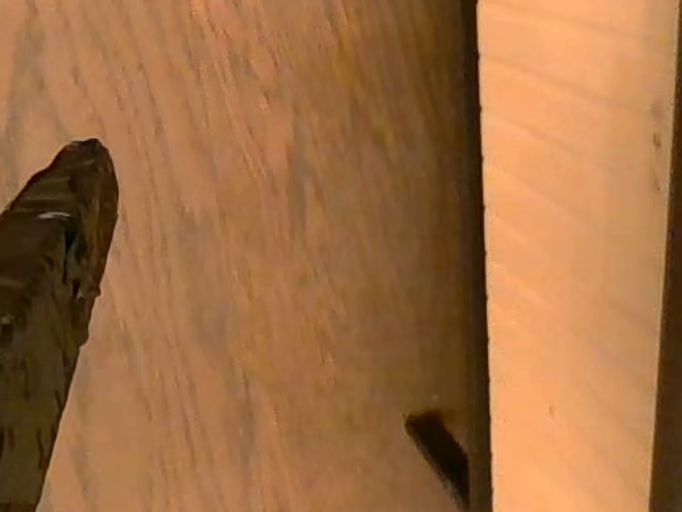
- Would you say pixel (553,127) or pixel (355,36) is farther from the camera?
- pixel (355,36)
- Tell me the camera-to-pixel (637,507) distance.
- 29.1 centimeters
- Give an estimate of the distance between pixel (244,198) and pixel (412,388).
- 17.0 centimeters
